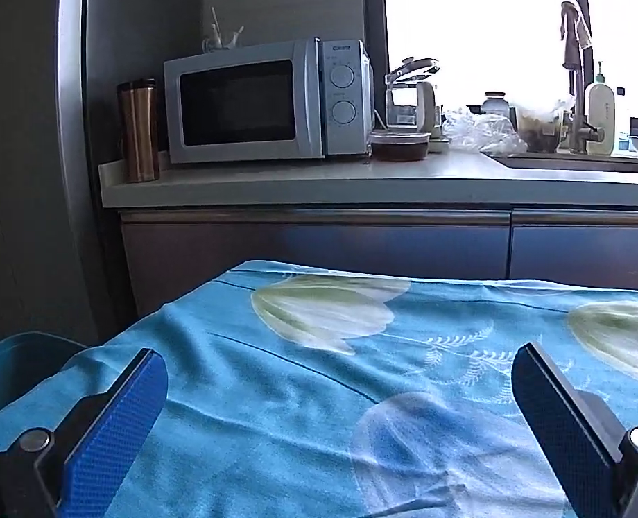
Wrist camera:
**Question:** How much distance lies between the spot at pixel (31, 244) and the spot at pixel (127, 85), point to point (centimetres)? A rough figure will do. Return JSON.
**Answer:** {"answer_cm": 37}

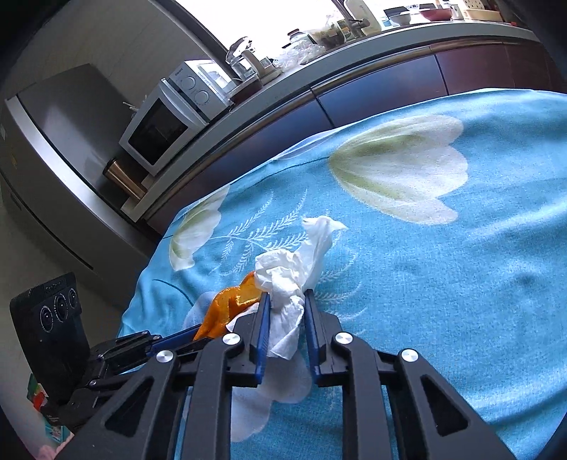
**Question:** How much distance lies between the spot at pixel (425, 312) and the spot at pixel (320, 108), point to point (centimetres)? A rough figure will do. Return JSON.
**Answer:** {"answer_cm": 48}

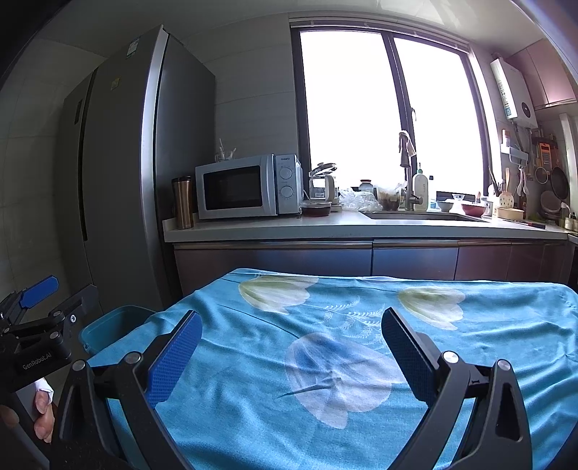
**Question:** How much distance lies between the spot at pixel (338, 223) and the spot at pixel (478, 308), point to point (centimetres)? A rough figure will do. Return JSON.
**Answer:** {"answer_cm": 49}

